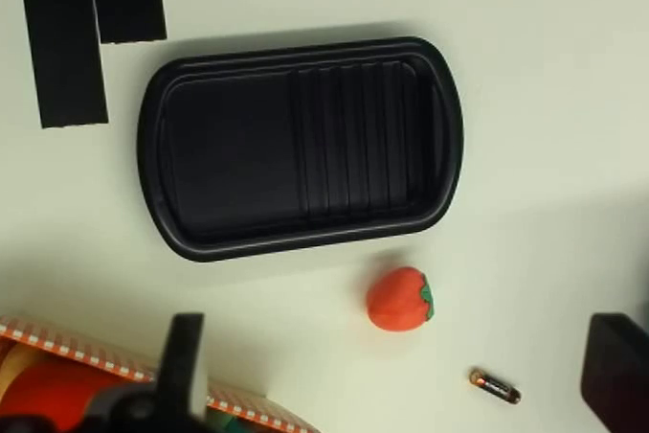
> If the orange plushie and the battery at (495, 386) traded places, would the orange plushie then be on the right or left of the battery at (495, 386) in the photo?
right
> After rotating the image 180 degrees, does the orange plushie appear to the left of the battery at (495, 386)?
no
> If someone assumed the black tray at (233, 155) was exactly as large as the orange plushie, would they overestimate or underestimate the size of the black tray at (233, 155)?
underestimate
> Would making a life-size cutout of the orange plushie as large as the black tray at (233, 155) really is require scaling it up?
yes
